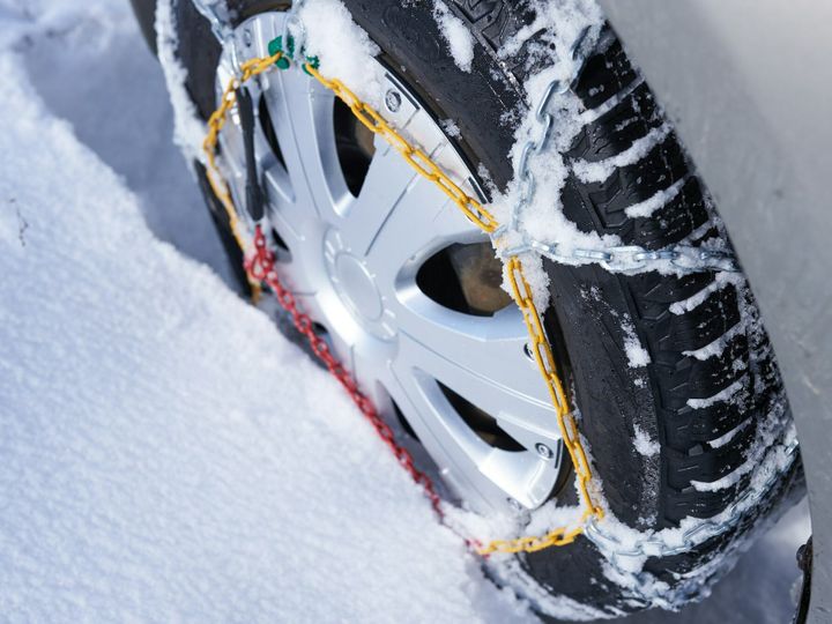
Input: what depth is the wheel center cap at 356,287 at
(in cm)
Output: Around 98.7 cm
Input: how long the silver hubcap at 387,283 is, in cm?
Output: Around 39.5 cm
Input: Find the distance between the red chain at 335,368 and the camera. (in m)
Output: Around 1.078 m
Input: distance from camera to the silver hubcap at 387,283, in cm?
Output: Around 93.7 cm
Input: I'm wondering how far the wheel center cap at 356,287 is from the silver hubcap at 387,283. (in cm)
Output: Around 5.5 cm
